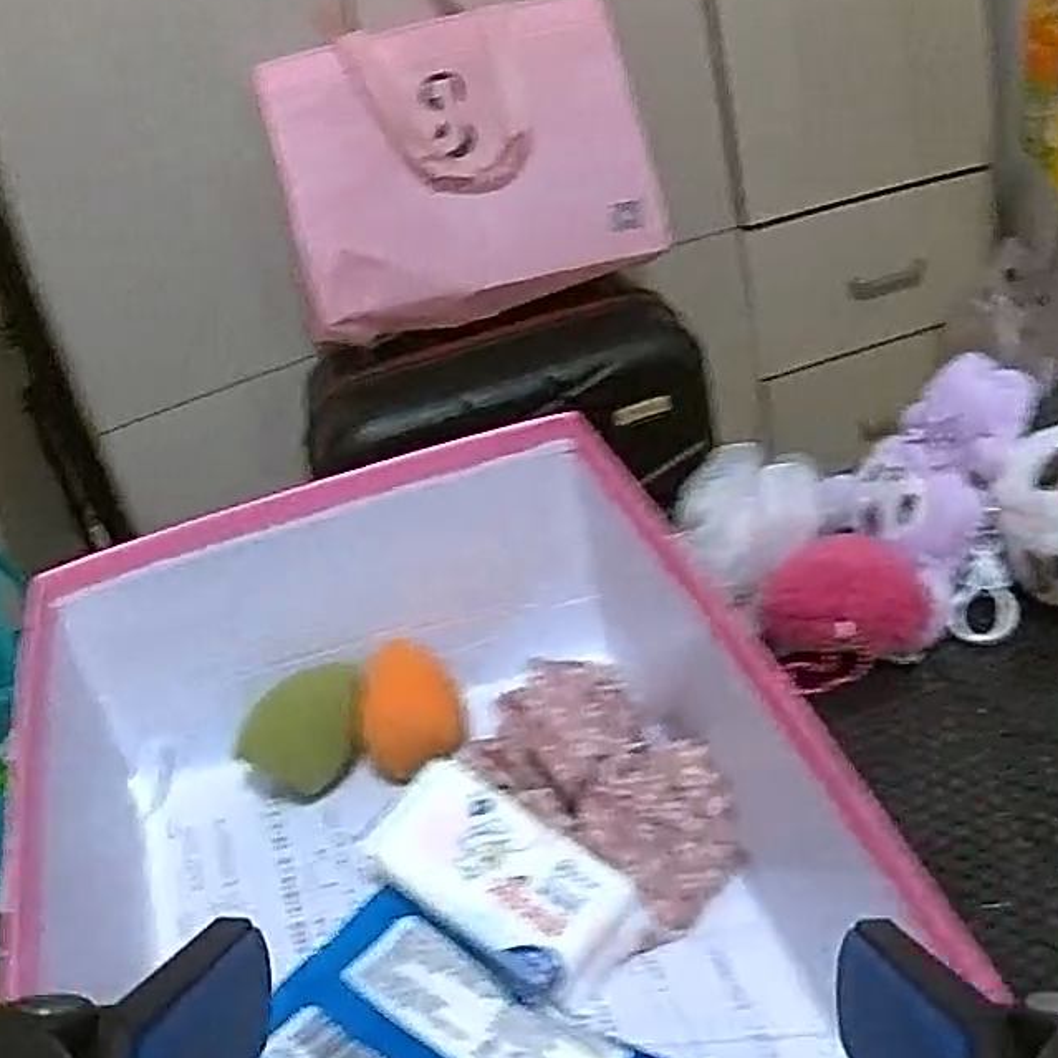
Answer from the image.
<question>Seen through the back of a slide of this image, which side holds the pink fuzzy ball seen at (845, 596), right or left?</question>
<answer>Left</answer>
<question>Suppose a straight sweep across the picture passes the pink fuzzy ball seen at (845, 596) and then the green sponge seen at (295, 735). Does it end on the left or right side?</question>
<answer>Left</answer>
